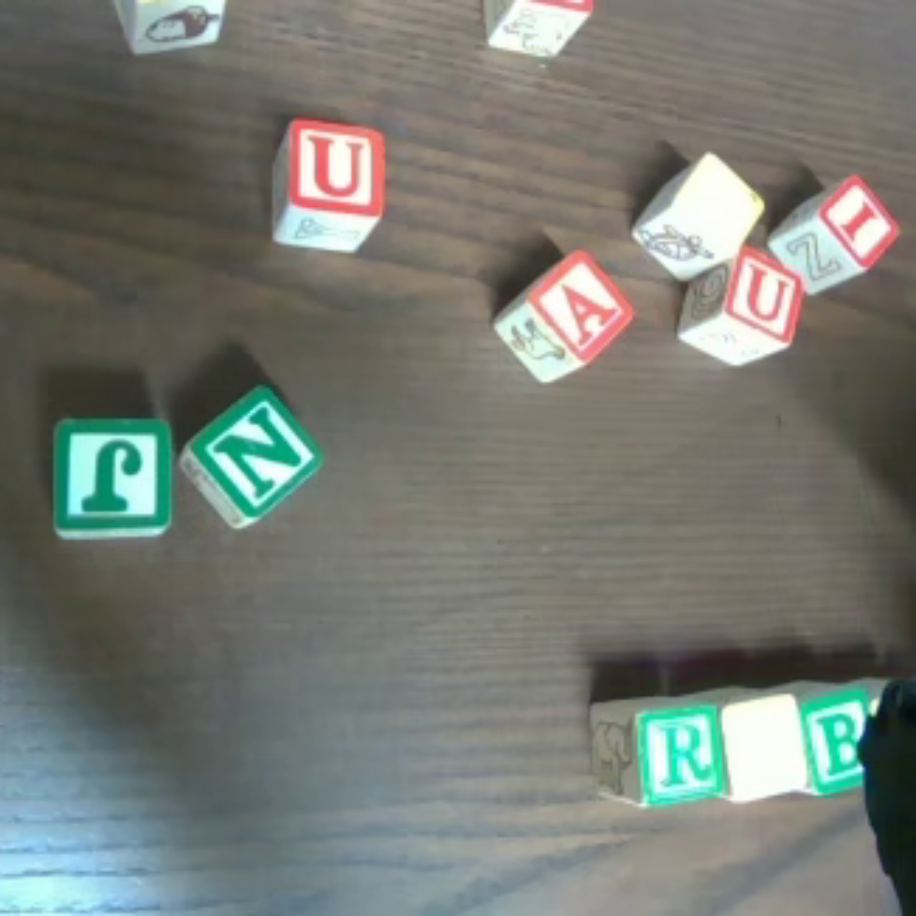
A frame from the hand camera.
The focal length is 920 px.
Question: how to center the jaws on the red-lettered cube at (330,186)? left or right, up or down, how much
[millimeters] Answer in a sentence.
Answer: Lining the jaws up with the red-lettered cube at (330,186) requires a translation of 26 mm left and 10 mm up.

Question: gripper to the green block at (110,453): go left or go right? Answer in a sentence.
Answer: Measured against the claw, the green block at (110,453) lies left.

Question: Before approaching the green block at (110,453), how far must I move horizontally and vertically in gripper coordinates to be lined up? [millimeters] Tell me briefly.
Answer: Shift 82 mm left and 48 mm down.

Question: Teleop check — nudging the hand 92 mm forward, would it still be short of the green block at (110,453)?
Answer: yep

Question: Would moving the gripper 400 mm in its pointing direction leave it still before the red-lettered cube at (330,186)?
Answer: nope

